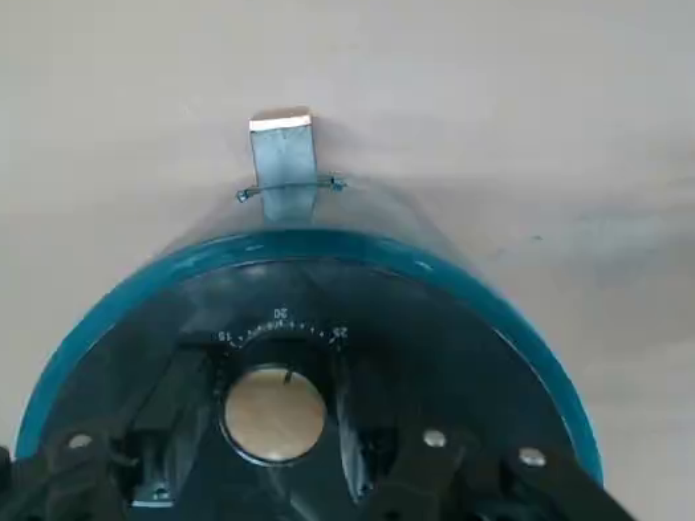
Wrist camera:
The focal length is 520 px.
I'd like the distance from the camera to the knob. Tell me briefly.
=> Estimated at 5.9 inches.
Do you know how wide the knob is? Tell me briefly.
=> My estimate is 1.2 inches.
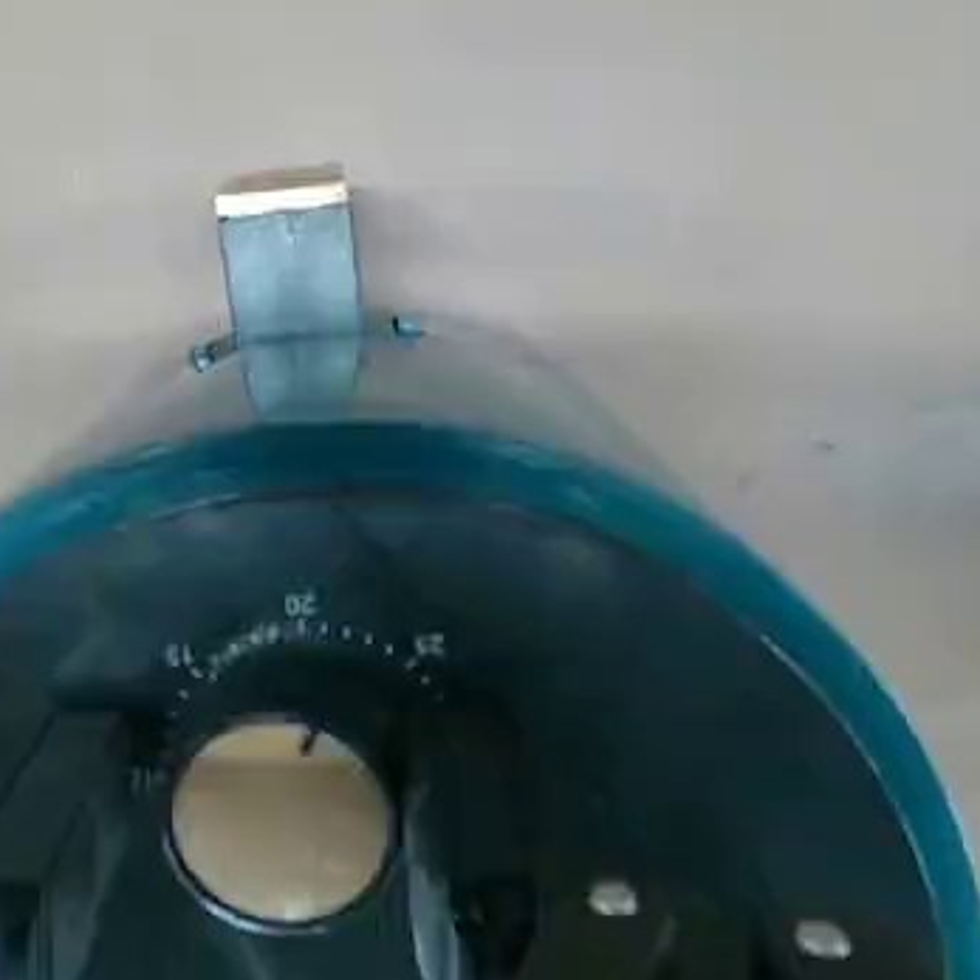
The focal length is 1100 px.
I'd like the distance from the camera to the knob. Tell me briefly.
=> Estimated at 5.8 inches.
